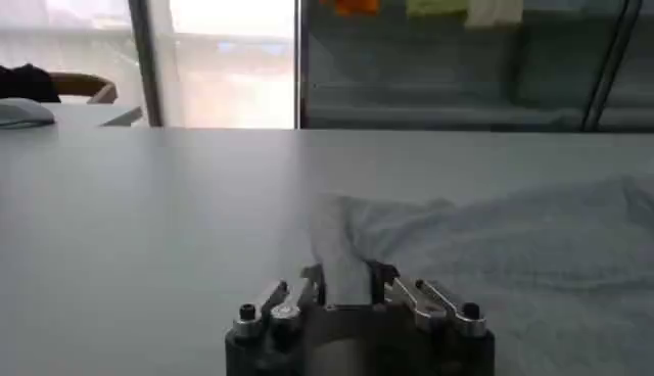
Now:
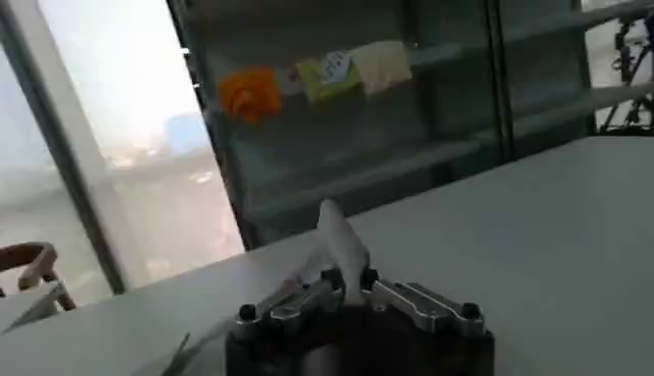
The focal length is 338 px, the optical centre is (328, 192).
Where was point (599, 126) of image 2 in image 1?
out of view
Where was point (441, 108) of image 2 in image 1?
[529, 71]
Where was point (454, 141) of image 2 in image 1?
[529, 109]
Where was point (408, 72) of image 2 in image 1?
[519, 15]
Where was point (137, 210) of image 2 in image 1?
[194, 77]
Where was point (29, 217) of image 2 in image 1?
[93, 48]
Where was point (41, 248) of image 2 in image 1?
[103, 85]
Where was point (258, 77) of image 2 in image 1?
out of view
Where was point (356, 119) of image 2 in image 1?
[437, 53]
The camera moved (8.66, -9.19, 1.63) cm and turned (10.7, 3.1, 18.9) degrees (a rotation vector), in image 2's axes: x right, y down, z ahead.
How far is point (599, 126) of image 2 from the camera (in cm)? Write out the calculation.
Same point in image 1: out of view, so can't triangulate
Estimated depth ≈ 194.9 cm
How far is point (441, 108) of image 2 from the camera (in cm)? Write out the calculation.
Same point in image 1: (529, 71)
Lens distortion: small
With the camera's turn undone = (529, 71) rotated by (-10.7, -3.1, -18.9) degrees = (459, 90)
Shift in x = 459 − 441 = 18 px
Pixels from centre = 459 − 328 = 131 px
Depth = (focal length × move right − pixels from centre × move ahead) ÷ shift = (338 × 8.66 − 131 × 1.63) ÷ 18 = (2927.08 − 213.53) ÷ 18 = 2713.55 ÷ 18 = 150.8 cm
